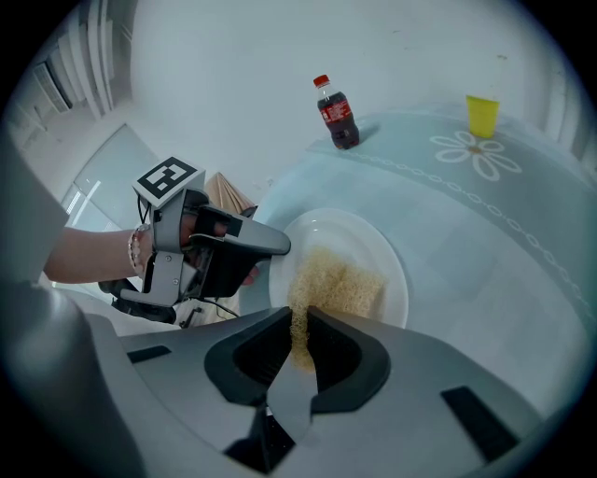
Measured from the camera, the farther of the spot at pixel (364,189) and the spot at pixel (283,303) is the spot at pixel (364,189).
The camera's distance to the spot at pixel (313,194) comes out to 0.24 m.
In this image, the depth of the spot at pixel (237,198) is roughly 1.88 m.
Along the optical axis, the spot at pixel (313,162) is offset behind the spot at pixel (397,270) by 0.22 m.
Along the camera's viewing axis, the spot at pixel (381,176) is 0.18 m out.
The distance from the spot at pixel (313,194) to the spot at pixel (313,162) is 0.13 m.
The segment joining the spot at pixel (283,303) and the spot at pixel (237,198) has a length of 2.05 m.
